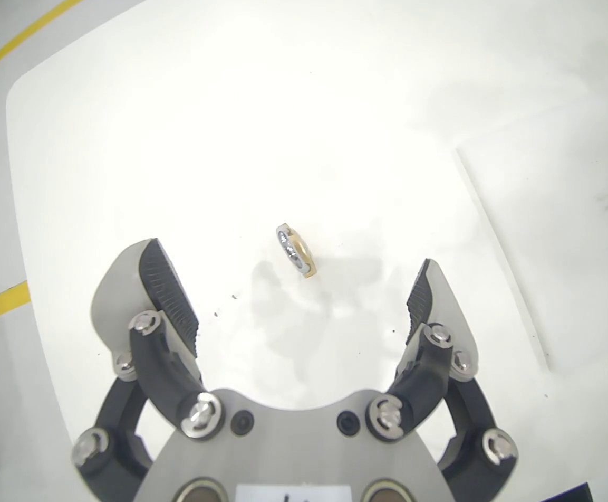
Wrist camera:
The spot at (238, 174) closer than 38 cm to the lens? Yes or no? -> Yes
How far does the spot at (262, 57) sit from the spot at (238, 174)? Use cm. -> Approximately 11.9 cm
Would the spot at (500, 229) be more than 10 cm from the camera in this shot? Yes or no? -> Yes
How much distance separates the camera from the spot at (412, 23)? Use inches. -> Approximately 8.6 in
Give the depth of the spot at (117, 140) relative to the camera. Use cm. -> Approximately 25.3 cm
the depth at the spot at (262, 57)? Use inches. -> Approximately 9.3 in
